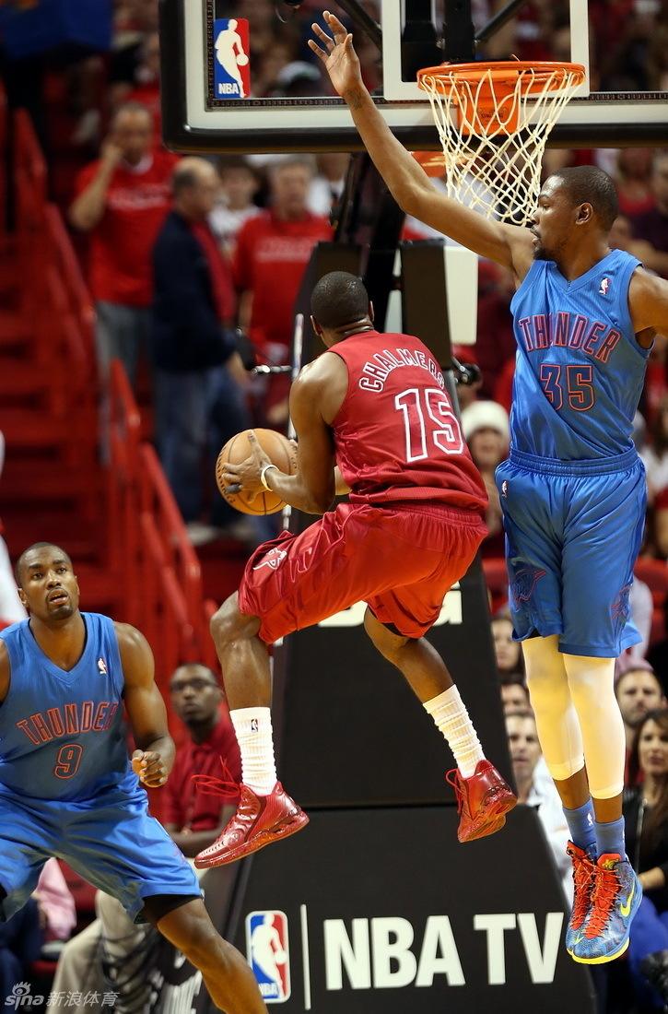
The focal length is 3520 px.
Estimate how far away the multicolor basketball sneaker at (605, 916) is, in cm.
1172.7
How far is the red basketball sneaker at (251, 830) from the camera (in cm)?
1160.9
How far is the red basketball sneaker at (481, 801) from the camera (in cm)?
1223.4
